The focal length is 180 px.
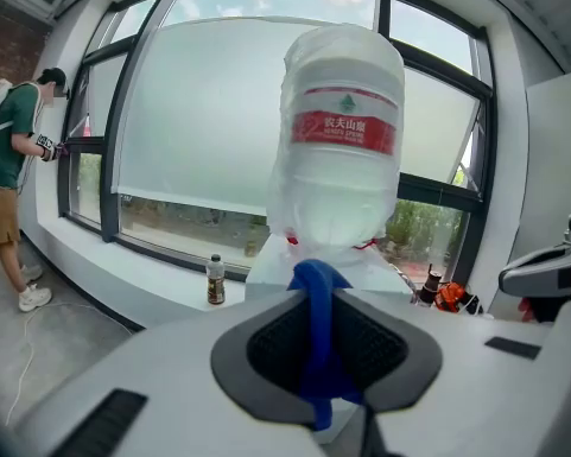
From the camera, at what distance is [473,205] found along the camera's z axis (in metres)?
0.777

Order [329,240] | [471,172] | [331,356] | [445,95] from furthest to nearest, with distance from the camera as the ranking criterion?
[471,172], [445,95], [329,240], [331,356]

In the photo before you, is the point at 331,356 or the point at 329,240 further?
the point at 329,240

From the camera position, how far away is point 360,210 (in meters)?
0.287

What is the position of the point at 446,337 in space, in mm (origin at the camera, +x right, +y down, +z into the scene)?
(50, 39, 40)

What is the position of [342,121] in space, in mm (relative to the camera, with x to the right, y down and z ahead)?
(84, -167, 238)

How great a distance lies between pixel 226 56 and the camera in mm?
796

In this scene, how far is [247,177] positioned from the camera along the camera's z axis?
0.966m

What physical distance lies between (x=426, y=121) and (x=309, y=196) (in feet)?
3.726

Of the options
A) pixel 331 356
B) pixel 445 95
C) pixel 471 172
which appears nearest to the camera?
pixel 331 356

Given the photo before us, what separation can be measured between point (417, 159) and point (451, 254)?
814 millimetres

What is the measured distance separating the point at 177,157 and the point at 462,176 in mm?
1943

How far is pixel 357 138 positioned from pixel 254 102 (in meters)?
0.867

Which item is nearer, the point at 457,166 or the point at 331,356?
the point at 331,356

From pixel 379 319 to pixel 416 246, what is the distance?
131.4cm

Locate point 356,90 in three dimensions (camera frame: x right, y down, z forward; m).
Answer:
(0.106, -0.219, 0.218)

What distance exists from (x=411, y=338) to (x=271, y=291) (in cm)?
25.2

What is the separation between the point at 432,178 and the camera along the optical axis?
89.5 cm

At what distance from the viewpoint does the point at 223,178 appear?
3.245ft

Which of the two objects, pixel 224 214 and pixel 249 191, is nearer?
pixel 249 191

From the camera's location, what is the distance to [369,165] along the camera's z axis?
10.14 inches

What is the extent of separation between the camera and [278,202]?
1.101 ft

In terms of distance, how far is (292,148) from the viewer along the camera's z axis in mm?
292
